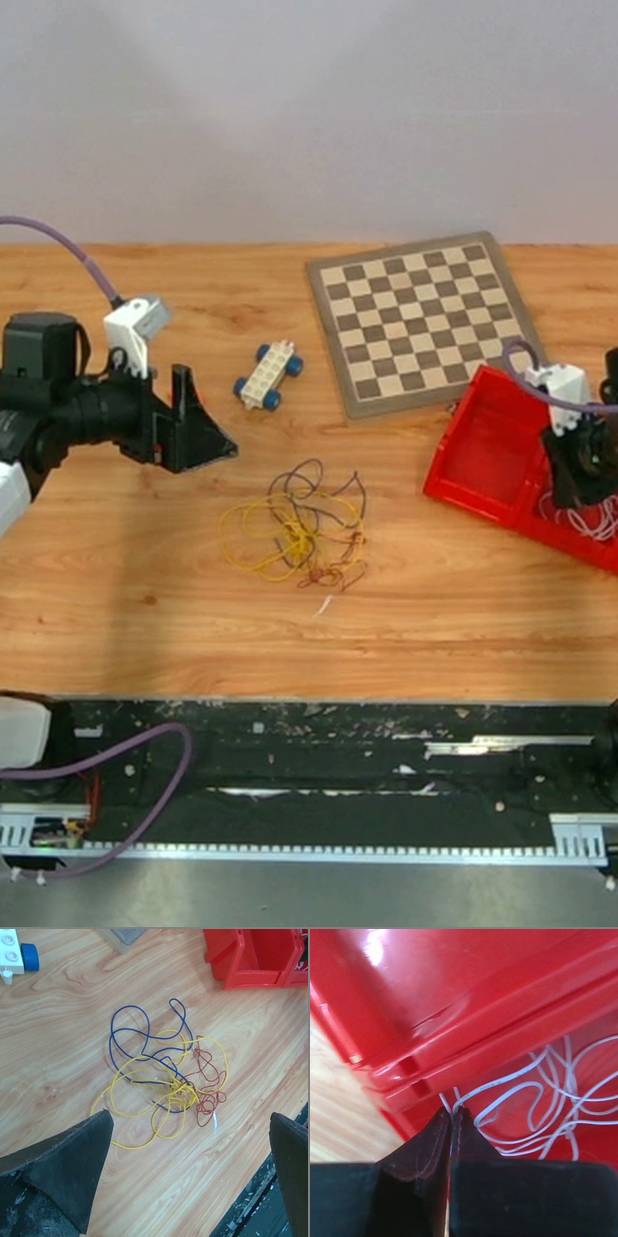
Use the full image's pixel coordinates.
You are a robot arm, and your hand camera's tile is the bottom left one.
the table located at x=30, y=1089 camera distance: 31 centimetres
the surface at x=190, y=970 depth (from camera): 40 centimetres
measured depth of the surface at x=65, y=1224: 10 centimetres
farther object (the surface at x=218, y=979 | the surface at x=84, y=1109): the surface at x=218, y=979
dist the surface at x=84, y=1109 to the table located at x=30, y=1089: 6 centimetres
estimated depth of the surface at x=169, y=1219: 35 centimetres
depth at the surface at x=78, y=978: 34 centimetres
